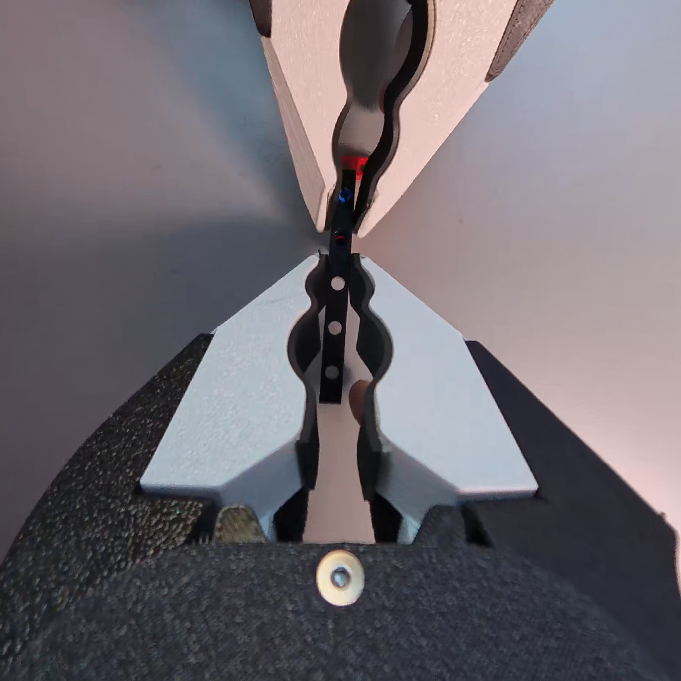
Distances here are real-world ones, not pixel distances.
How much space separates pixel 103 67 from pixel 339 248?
0.431 ft

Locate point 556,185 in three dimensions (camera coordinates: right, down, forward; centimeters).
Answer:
(9.4, -6.9, 16.6)

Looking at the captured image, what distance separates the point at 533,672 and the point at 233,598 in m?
0.034

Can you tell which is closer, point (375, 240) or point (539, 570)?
point (539, 570)

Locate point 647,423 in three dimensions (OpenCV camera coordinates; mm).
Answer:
(128, 32, 171)

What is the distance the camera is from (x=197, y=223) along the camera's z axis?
0.534 feet

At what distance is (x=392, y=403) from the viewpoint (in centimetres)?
8.0

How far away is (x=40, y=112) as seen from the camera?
0.159 metres

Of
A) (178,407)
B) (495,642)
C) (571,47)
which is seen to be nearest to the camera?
(495,642)

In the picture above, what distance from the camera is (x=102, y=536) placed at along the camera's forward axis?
0.061 meters

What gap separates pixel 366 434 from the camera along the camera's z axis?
0.076m

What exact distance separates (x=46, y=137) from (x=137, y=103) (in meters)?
0.040

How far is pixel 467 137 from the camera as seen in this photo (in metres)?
0.164

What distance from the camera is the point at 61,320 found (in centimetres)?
16.2

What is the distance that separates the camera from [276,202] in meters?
0.163

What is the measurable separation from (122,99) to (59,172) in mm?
40

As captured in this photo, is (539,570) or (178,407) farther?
(178,407)

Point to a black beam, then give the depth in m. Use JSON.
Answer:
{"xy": [334, 329], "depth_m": 0.141}
